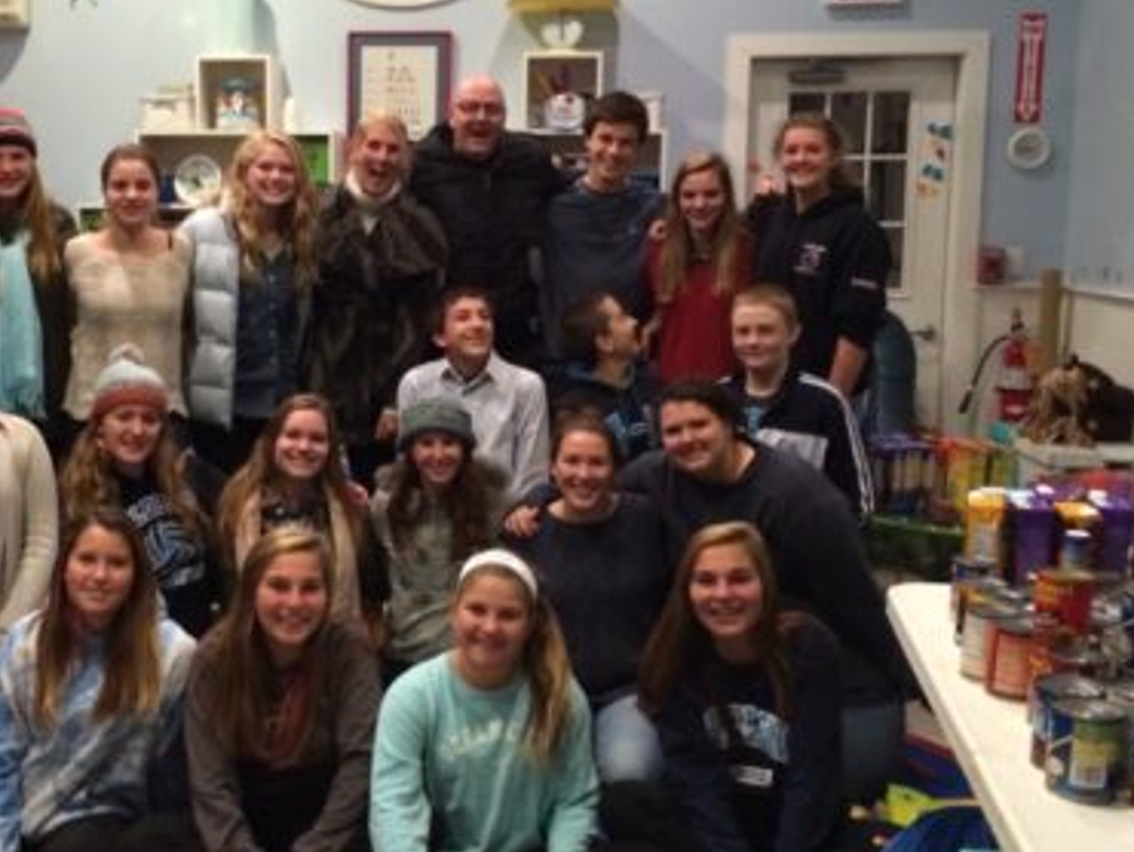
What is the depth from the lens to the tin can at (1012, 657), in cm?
166.6
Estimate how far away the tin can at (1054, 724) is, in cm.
147.3
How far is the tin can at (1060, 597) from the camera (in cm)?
164.3
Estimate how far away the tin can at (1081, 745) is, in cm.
139.7
